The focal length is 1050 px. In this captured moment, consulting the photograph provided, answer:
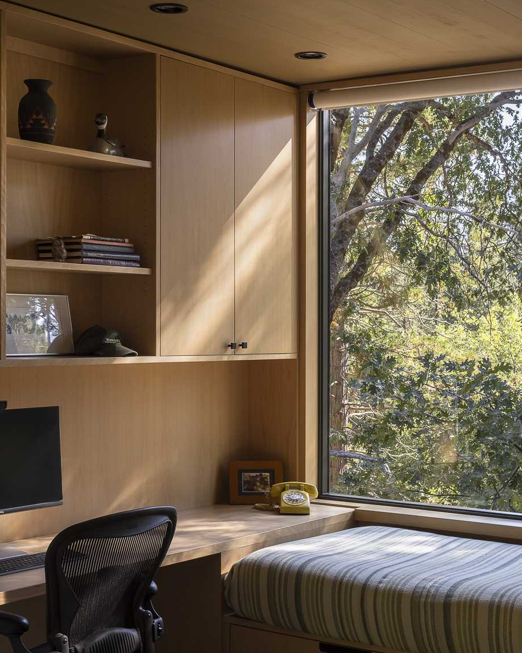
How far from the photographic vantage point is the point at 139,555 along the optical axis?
9.96 ft

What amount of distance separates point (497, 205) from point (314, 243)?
851 millimetres

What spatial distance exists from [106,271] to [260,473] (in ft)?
4.50

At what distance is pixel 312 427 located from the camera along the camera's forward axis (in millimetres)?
4693

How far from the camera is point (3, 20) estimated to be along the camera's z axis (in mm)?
3354

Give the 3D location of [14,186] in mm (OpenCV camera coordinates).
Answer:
(-874, -495, 3756)

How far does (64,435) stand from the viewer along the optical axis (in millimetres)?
3942

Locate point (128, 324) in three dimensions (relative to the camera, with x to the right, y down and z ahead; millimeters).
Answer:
(-495, -8, 3939)

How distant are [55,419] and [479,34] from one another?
203 centimetres

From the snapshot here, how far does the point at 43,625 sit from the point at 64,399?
86 cm

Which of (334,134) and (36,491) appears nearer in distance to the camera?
(36,491)

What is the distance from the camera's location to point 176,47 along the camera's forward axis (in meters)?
3.98

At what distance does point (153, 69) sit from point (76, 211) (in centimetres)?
59

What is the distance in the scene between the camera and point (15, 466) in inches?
138

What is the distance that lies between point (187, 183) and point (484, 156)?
125 cm

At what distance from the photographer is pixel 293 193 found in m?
4.68

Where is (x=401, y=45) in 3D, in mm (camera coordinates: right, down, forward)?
(527, -1047, 3989)

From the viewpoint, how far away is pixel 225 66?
168 inches

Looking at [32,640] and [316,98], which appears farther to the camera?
[316,98]

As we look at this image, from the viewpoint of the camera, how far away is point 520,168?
425 cm

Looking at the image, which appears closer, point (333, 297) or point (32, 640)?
point (32, 640)
